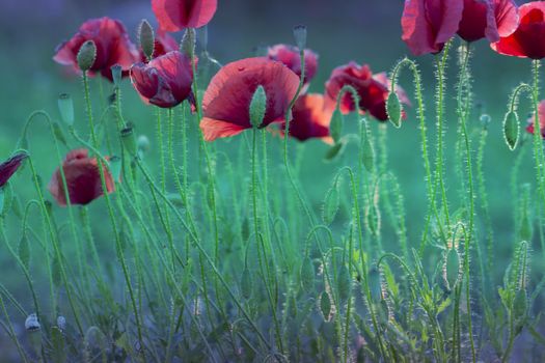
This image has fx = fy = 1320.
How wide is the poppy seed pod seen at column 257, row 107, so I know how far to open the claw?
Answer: 8 millimeters
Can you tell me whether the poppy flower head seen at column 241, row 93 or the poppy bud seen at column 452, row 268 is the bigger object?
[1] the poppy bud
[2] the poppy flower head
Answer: 2
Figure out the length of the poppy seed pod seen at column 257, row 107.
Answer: 22 millimeters
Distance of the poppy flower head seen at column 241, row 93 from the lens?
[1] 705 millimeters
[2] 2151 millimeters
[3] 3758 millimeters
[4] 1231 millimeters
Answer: 1
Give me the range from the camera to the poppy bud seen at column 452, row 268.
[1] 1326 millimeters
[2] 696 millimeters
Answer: 2
